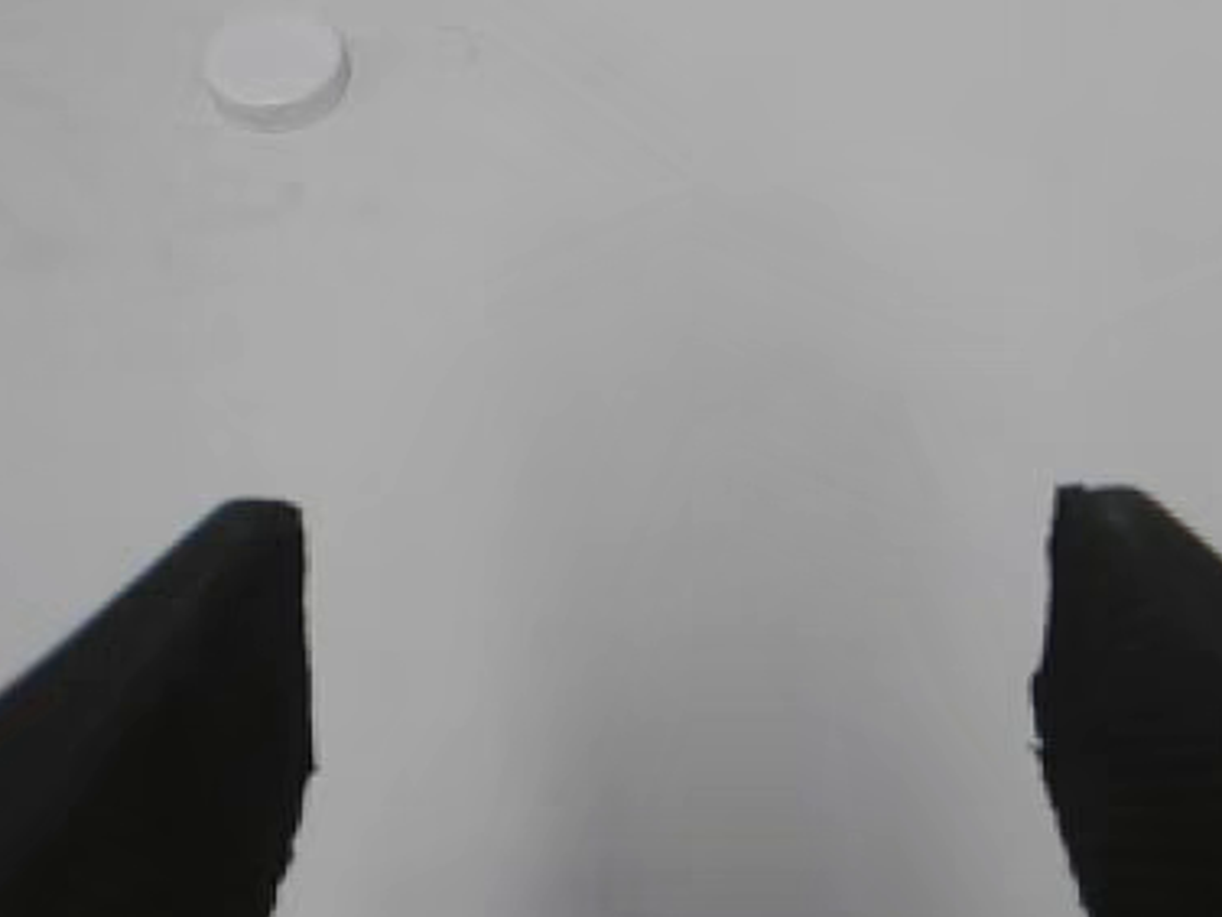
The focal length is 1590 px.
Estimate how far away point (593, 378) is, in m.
0.389
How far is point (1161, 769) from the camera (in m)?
0.097
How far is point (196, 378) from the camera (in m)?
0.385
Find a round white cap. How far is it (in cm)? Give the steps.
Position in the image: (277, 69)
Edge pixels: (206, 71), (346, 71)
Span in pixels = 346 - 206 = 140 px
Real span ≈ 3.8 cm
Distance = focal length × real span / span in pixels = 1590 × 3.8 / 140 = 43.2 cm
